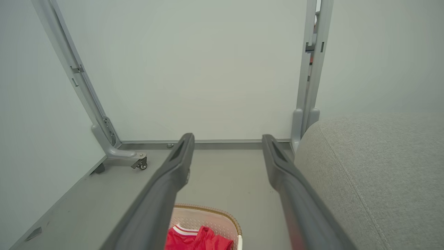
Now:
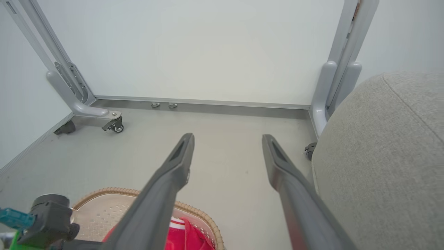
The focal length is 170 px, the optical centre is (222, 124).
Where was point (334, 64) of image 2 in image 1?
[301, 110]
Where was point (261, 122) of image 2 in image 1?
[256, 153]
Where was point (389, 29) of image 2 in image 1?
[331, 87]
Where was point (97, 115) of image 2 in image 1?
[127, 156]
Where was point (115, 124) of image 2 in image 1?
[142, 163]
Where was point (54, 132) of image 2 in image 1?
[87, 173]
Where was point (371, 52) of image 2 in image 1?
[323, 101]
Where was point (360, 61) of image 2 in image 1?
[318, 107]
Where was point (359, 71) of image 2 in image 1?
[318, 114]
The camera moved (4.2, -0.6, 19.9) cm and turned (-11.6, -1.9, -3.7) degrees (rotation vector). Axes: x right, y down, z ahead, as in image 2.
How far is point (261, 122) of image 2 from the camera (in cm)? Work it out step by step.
Same point in image 1: (256, 153)
Lens distortion: small
Without the rotation = (256, 153) rotated by (11.6, 1.9, 3.7) degrees = (261, 121)
Disparity in y = 121 - 122 = -1 px, too small to triangulate
Depth ≈ 64.4 cm
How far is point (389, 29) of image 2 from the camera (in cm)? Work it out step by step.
Same point in image 1: (331, 87)
Lens distortion: too large to triangulate
Depth ≈ 39.7 cm
